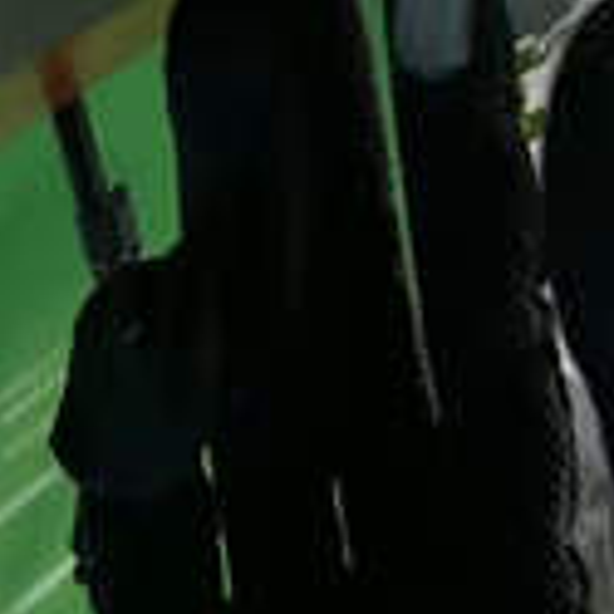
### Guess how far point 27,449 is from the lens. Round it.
around 1.3 m

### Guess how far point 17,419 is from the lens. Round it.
around 1.2 m

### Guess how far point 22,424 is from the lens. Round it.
around 1.3 m

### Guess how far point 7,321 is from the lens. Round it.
around 1.2 m

